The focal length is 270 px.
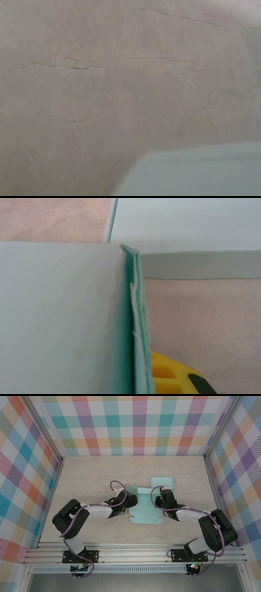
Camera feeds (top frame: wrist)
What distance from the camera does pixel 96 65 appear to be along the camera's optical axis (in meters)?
0.14

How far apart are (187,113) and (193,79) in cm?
2.3

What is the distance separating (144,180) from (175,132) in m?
0.03

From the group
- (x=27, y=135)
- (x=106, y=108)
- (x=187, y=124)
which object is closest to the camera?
(x=27, y=135)

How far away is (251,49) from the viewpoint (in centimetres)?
19.9

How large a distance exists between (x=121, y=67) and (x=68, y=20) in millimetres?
37

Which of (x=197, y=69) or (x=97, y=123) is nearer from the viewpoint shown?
(x=97, y=123)

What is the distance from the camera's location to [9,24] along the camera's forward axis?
0.12 meters

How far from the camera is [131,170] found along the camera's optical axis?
13.6 cm

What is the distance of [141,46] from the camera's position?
0.511 feet

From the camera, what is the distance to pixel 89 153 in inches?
5.00

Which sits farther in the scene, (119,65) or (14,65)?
(119,65)

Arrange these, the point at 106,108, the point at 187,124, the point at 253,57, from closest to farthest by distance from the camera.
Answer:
the point at 106,108, the point at 187,124, the point at 253,57

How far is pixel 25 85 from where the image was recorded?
4.78 inches

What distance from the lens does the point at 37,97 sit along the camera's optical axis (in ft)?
0.40

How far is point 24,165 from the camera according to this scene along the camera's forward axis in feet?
0.37

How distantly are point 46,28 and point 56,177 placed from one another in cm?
7.2

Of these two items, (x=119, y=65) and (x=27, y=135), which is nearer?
(x=27, y=135)

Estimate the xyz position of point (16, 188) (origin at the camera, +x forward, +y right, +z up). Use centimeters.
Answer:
(10.9, -4.8, -3.8)

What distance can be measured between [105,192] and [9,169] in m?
0.04

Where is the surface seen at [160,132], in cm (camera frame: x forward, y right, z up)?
(14.7, 1.6, -1.9)

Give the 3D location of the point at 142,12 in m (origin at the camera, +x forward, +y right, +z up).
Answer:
(0.162, 0.007, 0.051)

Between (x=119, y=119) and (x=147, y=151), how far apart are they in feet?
0.07
